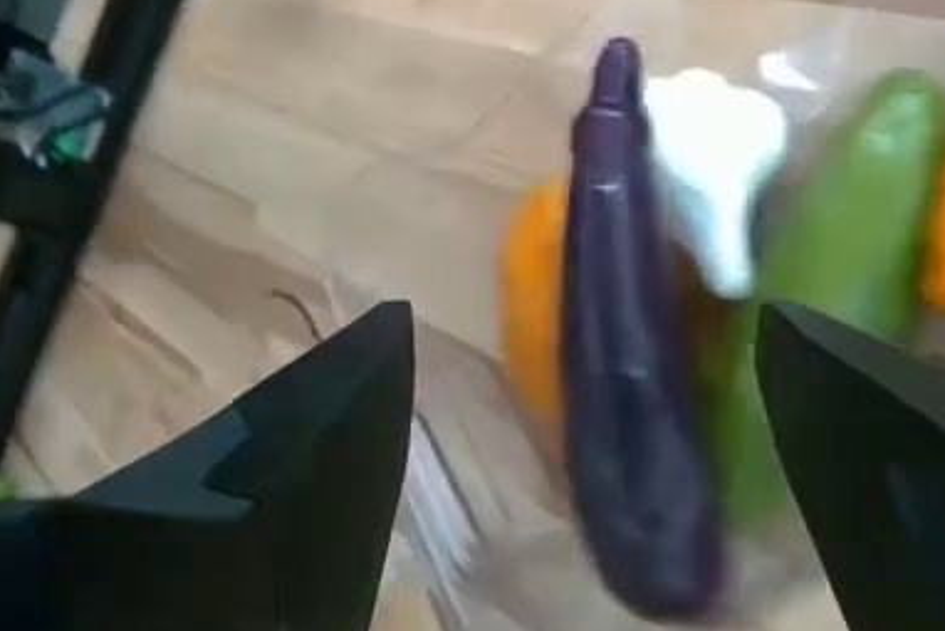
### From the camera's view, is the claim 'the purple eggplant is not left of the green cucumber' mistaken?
yes

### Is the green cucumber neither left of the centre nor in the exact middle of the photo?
yes

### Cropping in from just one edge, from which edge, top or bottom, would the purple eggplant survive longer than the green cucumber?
top

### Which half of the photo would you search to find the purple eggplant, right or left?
right

